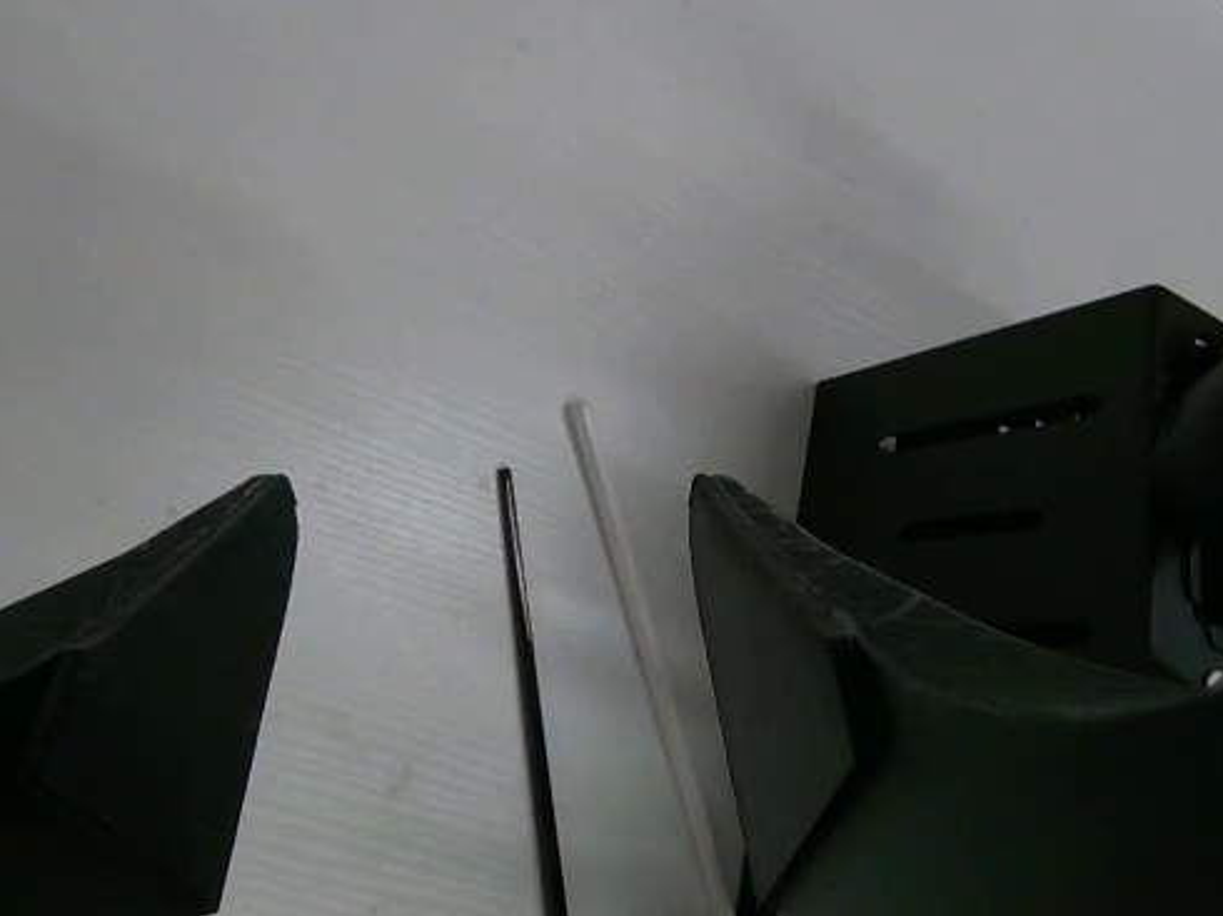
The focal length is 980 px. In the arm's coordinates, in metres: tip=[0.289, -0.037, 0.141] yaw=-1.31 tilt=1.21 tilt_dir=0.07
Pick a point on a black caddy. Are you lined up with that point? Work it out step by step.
Black caddy: at (1017, 490)
Where the gripper would land, going straight down: (282, 571)
Error right in the image ≈ 0.180 m
Error up in the image ≈ 0.020 m
Image right, in the arm's axes = (cos(yaw), sin(yaw)) = (cos(-1.31), sin(-1.31)) = (0.258, -0.966)
Image up, in the arm's axes = (-sin(yaw), cos(yaw)) = (0.966, 0.258)
Move = error right × image right + error up × image up = 0.180 × (0.258, -0.966) + 0.020 × (0.966, 0.258) = (0.066, -0.169) m
Target = tip + move = (0.289, -0.037) + (0.066, -0.169) = (0.355, -0.206) m
Distance to move = √(0.066² + (-0.169)²) = 0.181 m
Lined up (within 0.02 m)? 0.181 ≥ 0.02, so no
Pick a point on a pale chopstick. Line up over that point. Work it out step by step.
Pale chopstick: at (637, 615)
Where the gripper would land, going straight down: (282, 571)
Error right in the image ≈ 0.113 m
Error up in the image ≈ -0.010 m
Image right, in the arm's axes = (cos(yaw), sin(yaw)) = (cos(-1.31), sin(-1.31)) = (0.258, -0.966)
Image up, in the arm's axes = (-sin(yaw), cos(yaw)) = (0.966, 0.258)
Move = error right × image right + error up × image up = 0.113 × (0.258, -0.966) + (-0.010) × (0.966, 0.258) = (0.019, -0.112) m
Target = tip + move = (0.289, -0.037) + (0.019, -0.112) = (0.308, -0.149) m
Distance to move = √(0.019² + (-0.112)²) = 0.114 m
Lined up to begin with (within 0.02 m)? 0.114 ≥ 0.02, so no
